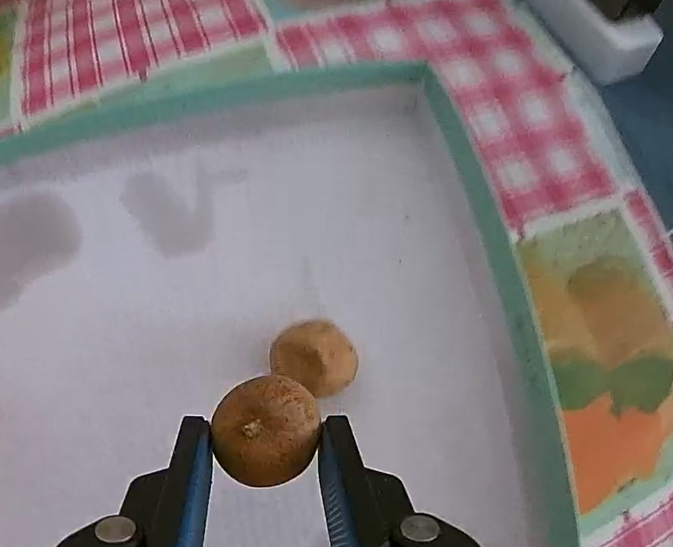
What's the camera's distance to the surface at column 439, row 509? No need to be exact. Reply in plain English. Approximately 16 cm.
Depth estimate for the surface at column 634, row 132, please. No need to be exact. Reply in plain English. The camera is 22 cm from the surface at column 634, row 132.
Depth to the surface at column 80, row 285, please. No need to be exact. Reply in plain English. About 18 cm from the camera.
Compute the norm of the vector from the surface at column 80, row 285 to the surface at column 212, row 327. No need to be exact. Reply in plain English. 6 cm
